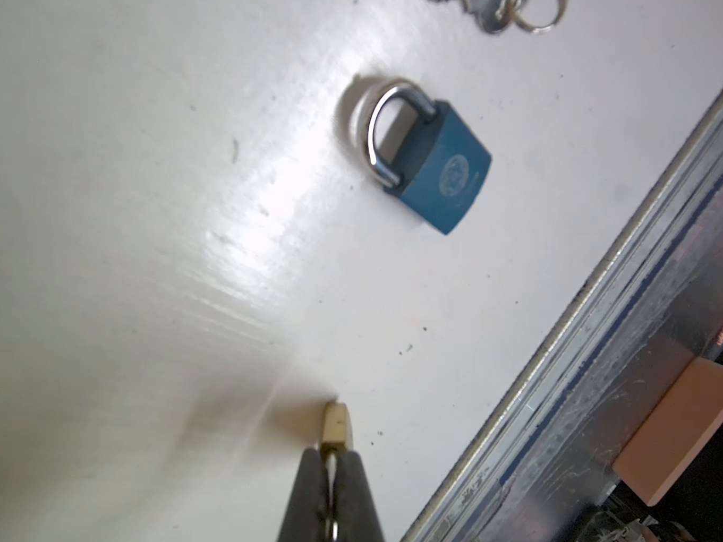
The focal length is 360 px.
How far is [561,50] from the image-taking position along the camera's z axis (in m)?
0.11

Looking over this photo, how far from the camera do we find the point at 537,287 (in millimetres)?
171

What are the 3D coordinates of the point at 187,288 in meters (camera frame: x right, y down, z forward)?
(-0.039, 0.004, 0.077)

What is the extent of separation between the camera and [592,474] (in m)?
0.43

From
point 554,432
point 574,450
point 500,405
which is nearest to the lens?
point 500,405

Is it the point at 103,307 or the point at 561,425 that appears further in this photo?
the point at 561,425

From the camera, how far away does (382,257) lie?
0.11m

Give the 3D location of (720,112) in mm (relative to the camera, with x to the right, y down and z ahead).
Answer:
(180, -75, 195)

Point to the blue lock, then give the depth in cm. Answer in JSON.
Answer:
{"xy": [436, 169], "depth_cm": 9.0}

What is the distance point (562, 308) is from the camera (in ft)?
0.64

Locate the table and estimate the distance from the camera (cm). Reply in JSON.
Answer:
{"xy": [46, 185], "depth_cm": 5.6}

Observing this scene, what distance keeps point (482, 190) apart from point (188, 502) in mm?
130

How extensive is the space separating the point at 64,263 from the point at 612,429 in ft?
1.54

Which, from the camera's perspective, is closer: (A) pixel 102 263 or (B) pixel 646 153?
(A) pixel 102 263

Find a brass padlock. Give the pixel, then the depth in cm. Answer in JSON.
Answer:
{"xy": [336, 431], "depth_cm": 10.6}

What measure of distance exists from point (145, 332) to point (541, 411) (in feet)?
0.79

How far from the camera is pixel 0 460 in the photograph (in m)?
0.07

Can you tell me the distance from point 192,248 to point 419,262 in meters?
0.07

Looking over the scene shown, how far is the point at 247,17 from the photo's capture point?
6.2cm

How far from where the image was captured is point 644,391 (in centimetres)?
38.6
